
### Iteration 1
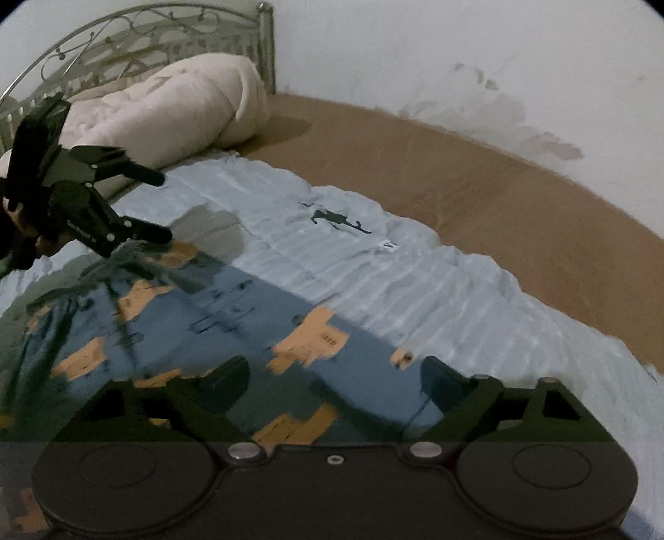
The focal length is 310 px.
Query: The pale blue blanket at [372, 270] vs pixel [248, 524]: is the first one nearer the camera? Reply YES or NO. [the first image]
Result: NO

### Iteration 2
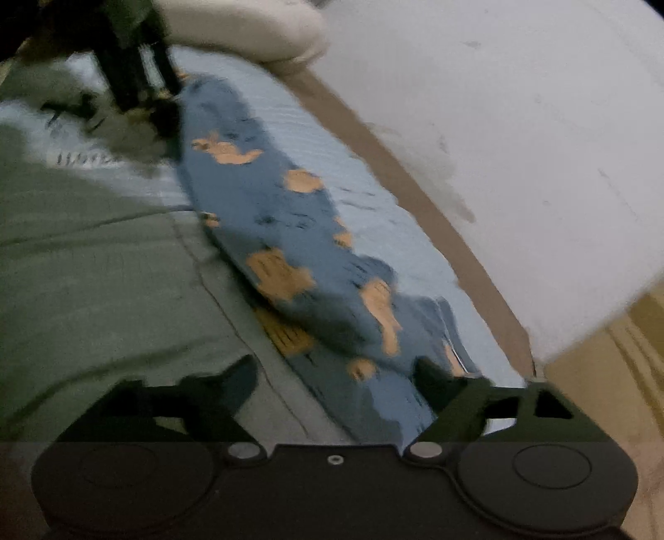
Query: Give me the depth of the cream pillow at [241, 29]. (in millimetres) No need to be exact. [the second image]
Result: 494 millimeters

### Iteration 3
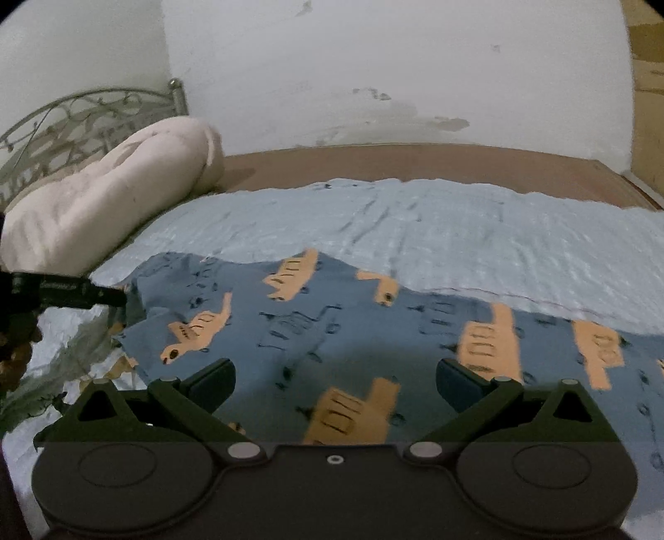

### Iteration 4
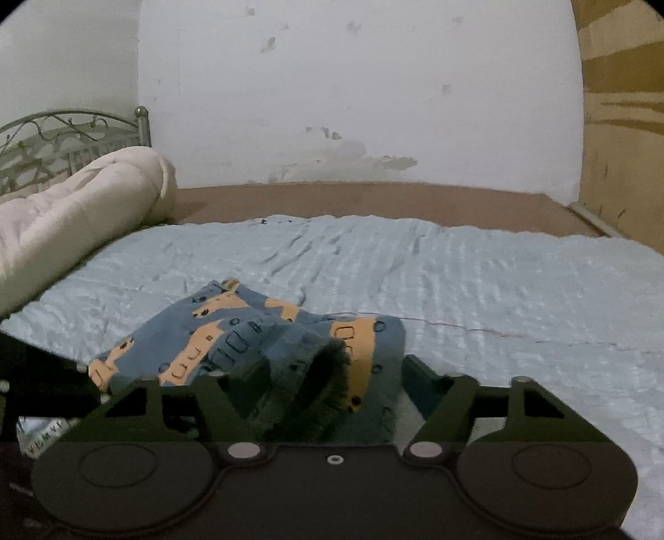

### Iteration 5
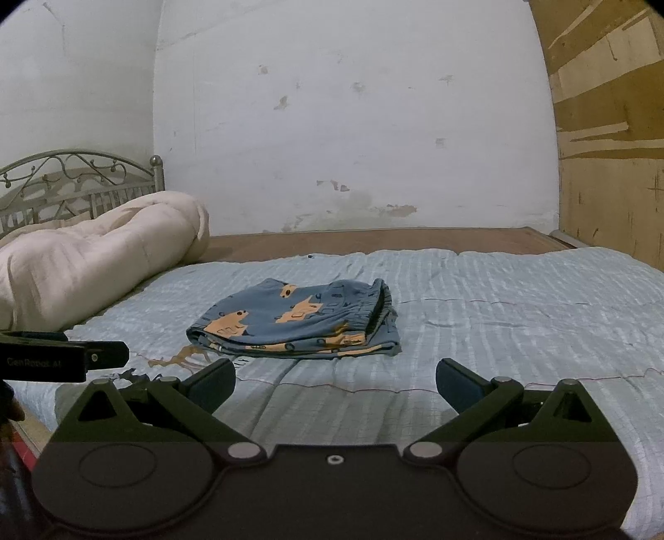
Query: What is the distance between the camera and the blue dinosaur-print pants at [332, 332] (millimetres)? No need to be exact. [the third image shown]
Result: 228 millimeters
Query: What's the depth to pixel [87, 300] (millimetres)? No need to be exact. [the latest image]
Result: 472 millimeters
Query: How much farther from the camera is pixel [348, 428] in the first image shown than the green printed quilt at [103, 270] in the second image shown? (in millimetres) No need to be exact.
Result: 52 millimeters
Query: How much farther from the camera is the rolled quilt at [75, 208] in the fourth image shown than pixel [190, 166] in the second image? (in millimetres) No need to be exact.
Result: 256 millimeters
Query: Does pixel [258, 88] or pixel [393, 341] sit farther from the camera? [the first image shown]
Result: Pixel [258, 88]
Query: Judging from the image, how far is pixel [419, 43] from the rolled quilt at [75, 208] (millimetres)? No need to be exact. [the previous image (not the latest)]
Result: 1274 millimeters
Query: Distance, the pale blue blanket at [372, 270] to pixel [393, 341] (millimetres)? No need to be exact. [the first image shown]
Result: 88 millimeters
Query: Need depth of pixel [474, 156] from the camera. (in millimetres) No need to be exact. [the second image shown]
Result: 1169 millimeters
